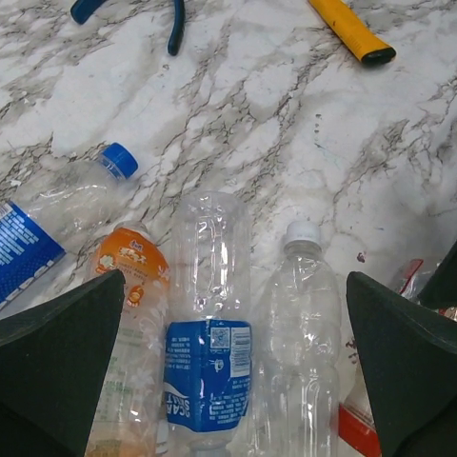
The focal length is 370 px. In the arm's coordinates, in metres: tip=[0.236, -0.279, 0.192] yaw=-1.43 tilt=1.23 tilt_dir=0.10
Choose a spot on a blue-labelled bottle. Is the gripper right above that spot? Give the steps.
Blue-labelled bottle: pixel (208, 338)
Spot straight below the gripper: (221, 318)
Offset right in the image ≈ -0.009 m
Offset up in the image ≈ -0.014 m
Image right, in the arm's axes = (cos(yaw), sin(yaw)) = (cos(-1.43), sin(-1.43)) = (0.140, -0.990)
Image up, in the arm's axes = (-sin(yaw), cos(yaw)) = (0.990, 0.140)
Move = offset right * image right + offset up * image up = -0.009 * (0.140, -0.990) + (-0.014) * (0.990, 0.140) = (-0.015, 0.007) m
New position = tip + move = (0.236, -0.279) + (-0.015, 0.007) = (0.221, -0.272) m
Length of the move = sqrt((-0.015)^2 + 0.007^2) = 0.017 m
Lined up (within 0.02 m)? 0.017 < 0.02, so yes
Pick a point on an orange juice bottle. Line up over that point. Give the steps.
Orange juice bottle: pixel (125, 428)
Spot straight below the gripper: (221, 318)
Offset right in the image ≈ -0.057 m
Offset up in the image ≈ -0.068 m
Image right, in the arm's axes = (cos(yaw), sin(yaw)) = (cos(-1.43), sin(-1.43)) = (0.140, -0.990)
Image up, in the arm's axes = (-sin(yaw), cos(yaw)) = (0.990, 0.140)
Move = offset right * image right + offset up * image up = -0.057 * (0.140, -0.990) + (-0.068) * (0.990, 0.140) = (-0.075, 0.047) m
New position = tip + move = (0.236, -0.279) + (-0.075, 0.047) = (0.161, -0.232) m
Length of the move = sqrt((-0.075)^2 + 0.047^2) = 0.089 m
Lined up before the move (within 0.02 m)? 0.089 >= 0.02, so no
